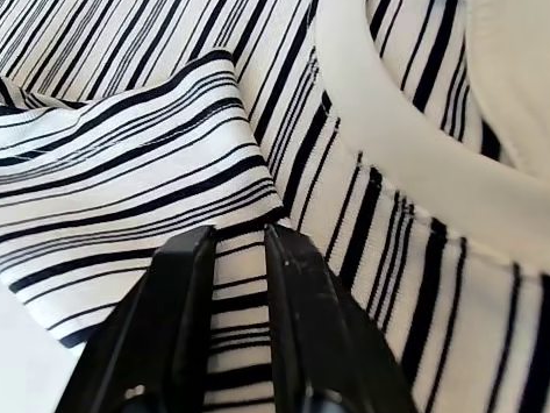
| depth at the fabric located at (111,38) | 16.4 centimetres |
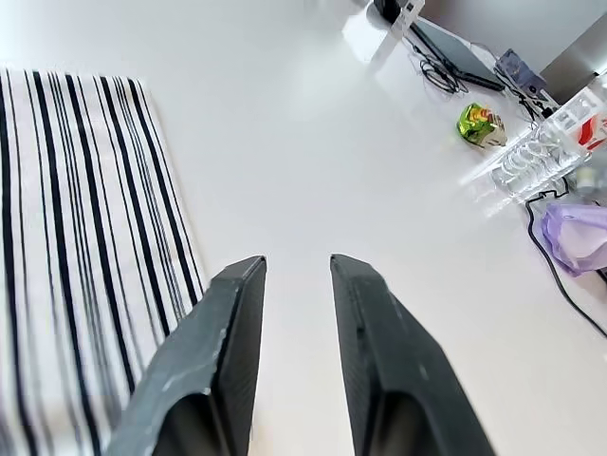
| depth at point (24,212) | 15.0 centimetres |
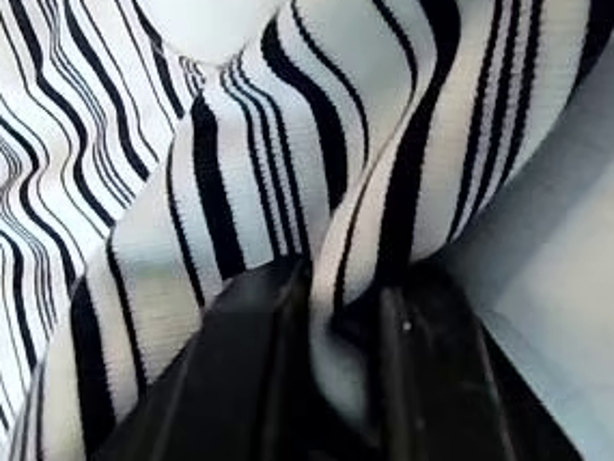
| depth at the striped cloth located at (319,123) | 8.9 centimetres |
